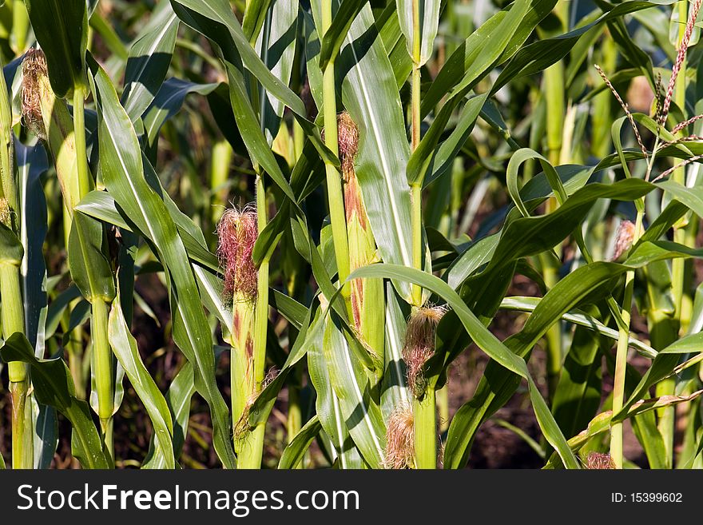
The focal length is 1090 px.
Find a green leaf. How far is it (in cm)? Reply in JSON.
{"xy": [168, 251], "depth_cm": 191.6}
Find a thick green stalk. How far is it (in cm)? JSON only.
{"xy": [96, 303], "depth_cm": 200.2}
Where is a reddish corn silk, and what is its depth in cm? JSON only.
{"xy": [238, 252], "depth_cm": 194.1}
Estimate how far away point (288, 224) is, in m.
1.965
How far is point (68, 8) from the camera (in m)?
1.844
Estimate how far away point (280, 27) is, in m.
2.052
